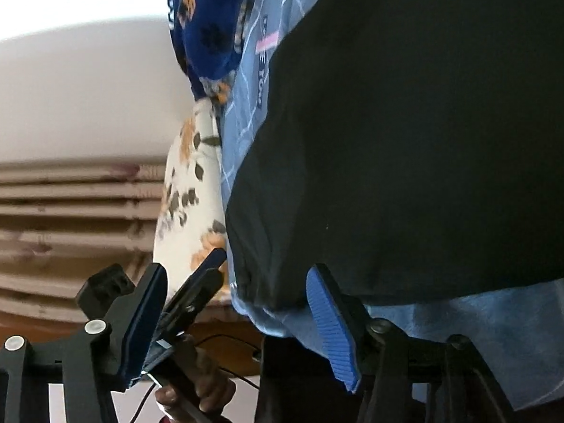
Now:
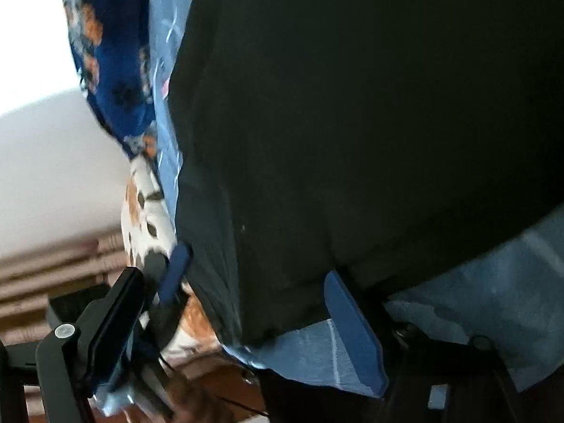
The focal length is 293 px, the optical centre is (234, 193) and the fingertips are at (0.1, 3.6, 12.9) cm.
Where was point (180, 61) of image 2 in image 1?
[301, 31]
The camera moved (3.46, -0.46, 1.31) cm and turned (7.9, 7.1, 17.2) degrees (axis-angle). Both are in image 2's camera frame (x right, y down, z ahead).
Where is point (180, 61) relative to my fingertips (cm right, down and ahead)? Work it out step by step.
In image 1: (301, 31)
Lens distortion: too large to triangulate
Estimated depth: about 21.2 cm
Right of the camera: about -4.3 cm
Down from the camera: about -10.4 cm
Offset = (right, down, depth) - fingertips = (-4.3, -10.4, 21.2) - (0.1, 3.6, 12.9) = (-4.4, -14.0, 8.3) cm
Between the fingers? no
